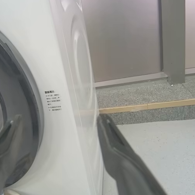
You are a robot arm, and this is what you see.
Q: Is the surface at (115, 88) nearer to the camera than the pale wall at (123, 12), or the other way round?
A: the pale wall at (123, 12)
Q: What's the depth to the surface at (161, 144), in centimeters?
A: The depth is 95.3 centimeters.
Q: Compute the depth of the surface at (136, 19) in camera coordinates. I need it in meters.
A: Depth: 1.156 meters.
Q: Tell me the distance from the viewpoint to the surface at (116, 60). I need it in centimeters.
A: Depth: 125.5 centimeters.
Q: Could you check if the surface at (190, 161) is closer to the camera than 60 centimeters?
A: No.
